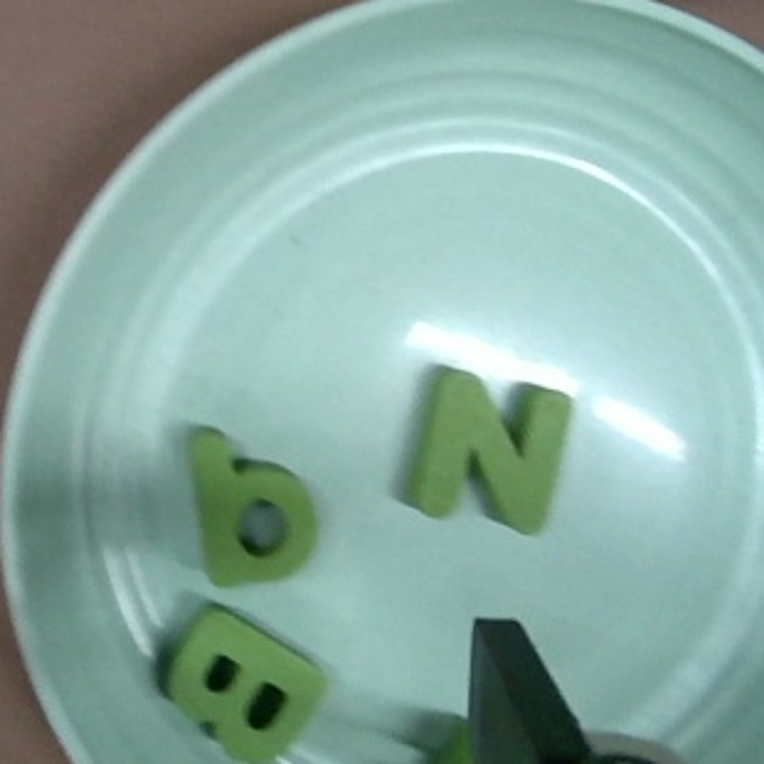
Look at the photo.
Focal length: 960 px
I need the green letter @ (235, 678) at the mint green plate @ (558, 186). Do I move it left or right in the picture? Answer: right
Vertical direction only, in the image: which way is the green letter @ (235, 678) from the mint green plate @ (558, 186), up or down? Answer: down
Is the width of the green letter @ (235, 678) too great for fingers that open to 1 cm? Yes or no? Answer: yes
